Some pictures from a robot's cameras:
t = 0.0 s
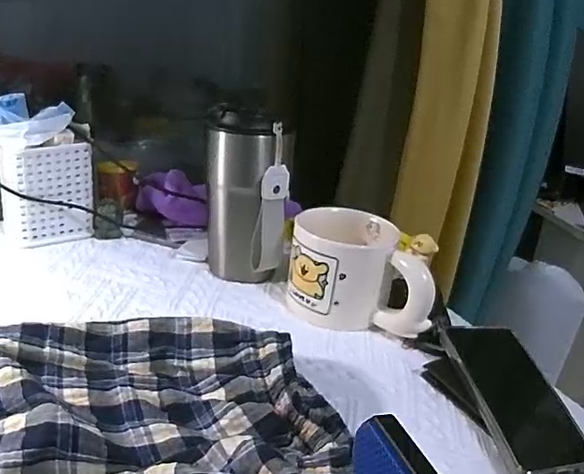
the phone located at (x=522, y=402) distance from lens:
37.5 cm
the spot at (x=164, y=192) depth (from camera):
61.9 cm
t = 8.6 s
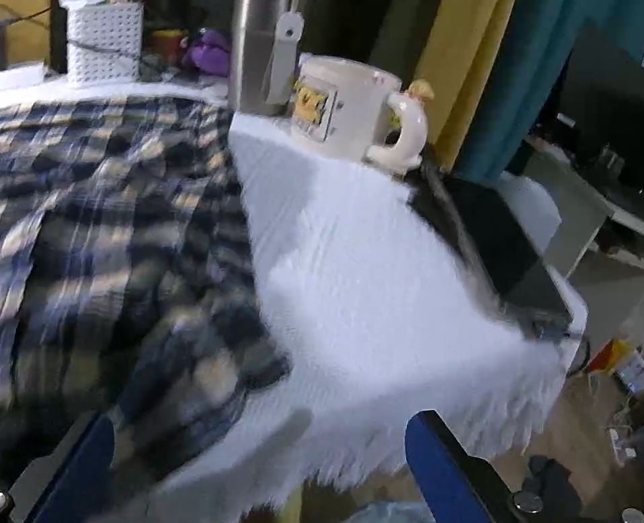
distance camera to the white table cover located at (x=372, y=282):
24.6 cm
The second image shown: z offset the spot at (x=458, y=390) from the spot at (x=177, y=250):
4.1 cm
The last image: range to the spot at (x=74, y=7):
37.9 cm
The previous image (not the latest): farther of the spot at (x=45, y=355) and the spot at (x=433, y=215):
the spot at (x=433, y=215)
